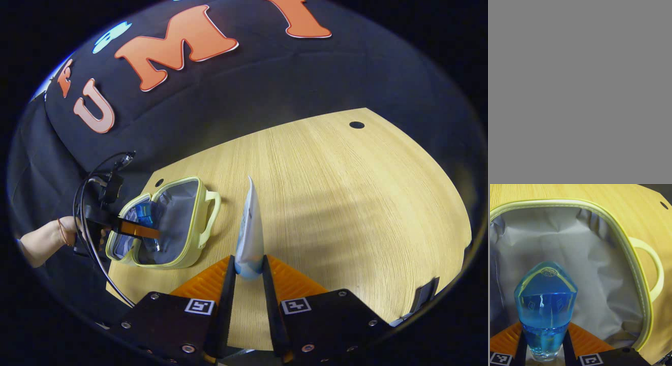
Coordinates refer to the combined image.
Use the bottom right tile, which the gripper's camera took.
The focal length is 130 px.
**Tell me whether the open suitcase at (570, 252) is closer to the camera than the spot at (552, 278). (Y/N)**
N.

**Which would the camera see as farther away: the spot at (567, 286) or the spot at (534, 216)?**
spot at (534, 216)

**Let me know the depth of the spot at (525, 233). Use metres. No need to be exact. Number only.**
0.20

**does the spot at (598, 185) exceed 0.24m in distance from the camera
(Y/N)**
Y.

**Which sits in front relative to the camera, the blue bottle at (545, 301) or the spot at (507, 296)?**
blue bottle at (545, 301)

**At what distance from the camera does the spot at (612, 238) appear? Use metres. No need to be exact. Number only.**
0.22

**Estimate the distance that separates the open suitcase at (570, 252) and the spot at (525, 233). Use metres. No need to be exact. Number only.**
0.09

